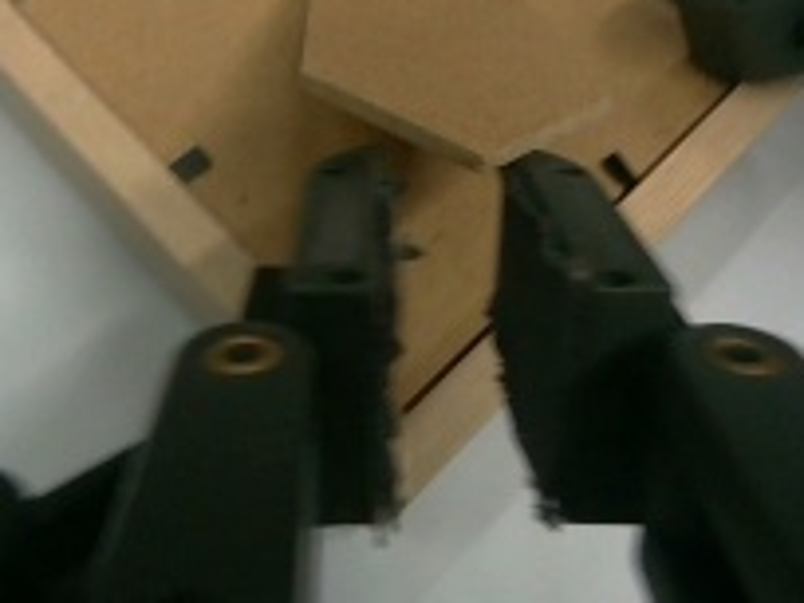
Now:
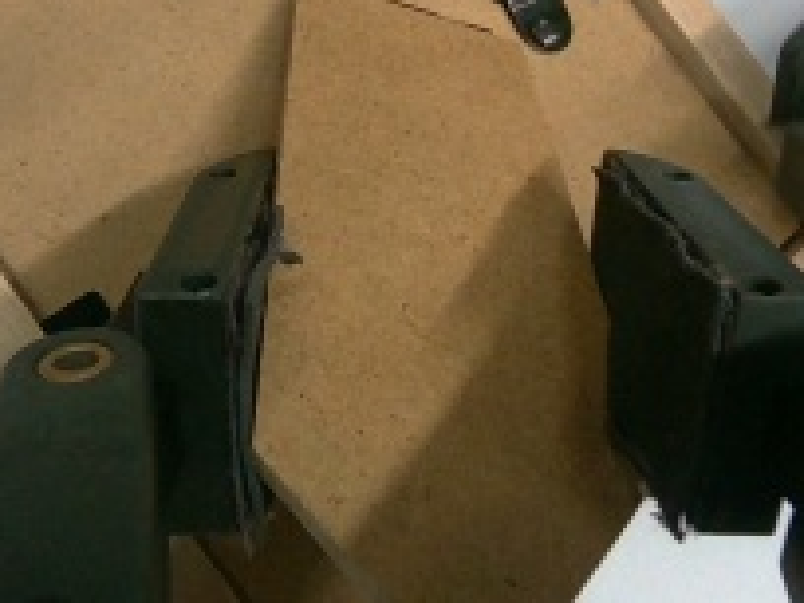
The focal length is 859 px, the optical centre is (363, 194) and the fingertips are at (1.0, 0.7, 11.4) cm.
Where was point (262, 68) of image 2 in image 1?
[297, 4]
